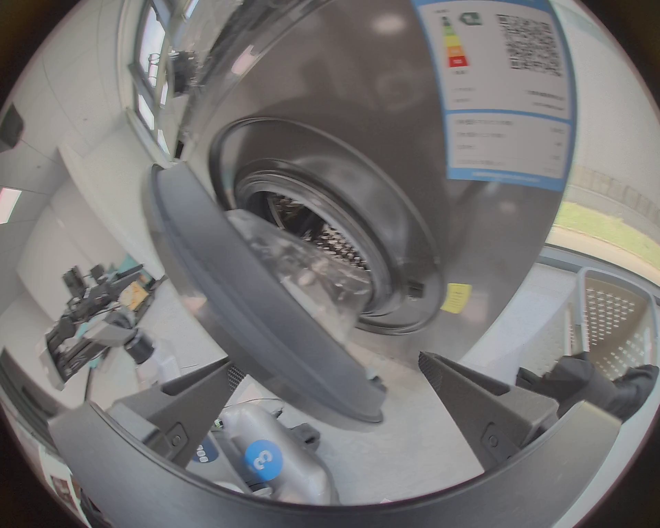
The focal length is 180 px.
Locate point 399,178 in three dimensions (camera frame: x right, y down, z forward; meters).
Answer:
(0.045, -0.055, 0.105)

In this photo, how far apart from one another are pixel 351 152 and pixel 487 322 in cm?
21.3

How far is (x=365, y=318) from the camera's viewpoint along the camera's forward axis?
1.166 feet

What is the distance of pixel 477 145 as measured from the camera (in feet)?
0.206

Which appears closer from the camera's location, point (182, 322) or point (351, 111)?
point (351, 111)

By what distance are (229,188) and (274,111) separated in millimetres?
203

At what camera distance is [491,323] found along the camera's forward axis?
0.148m

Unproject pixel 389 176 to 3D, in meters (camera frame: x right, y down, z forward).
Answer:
(0.039, -0.058, 0.108)

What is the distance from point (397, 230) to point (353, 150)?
0.074 m

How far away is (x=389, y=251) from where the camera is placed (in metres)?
0.173

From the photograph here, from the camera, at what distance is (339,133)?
102mm

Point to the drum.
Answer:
(309, 226)

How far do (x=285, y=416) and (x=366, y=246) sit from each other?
0.699 meters

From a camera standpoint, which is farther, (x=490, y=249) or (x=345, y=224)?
(x=345, y=224)

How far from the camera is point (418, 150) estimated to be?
3.32 inches

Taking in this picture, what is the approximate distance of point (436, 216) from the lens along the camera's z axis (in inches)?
4.31

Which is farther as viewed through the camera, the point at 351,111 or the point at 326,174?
the point at 326,174

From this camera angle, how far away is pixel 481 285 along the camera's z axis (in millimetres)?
124
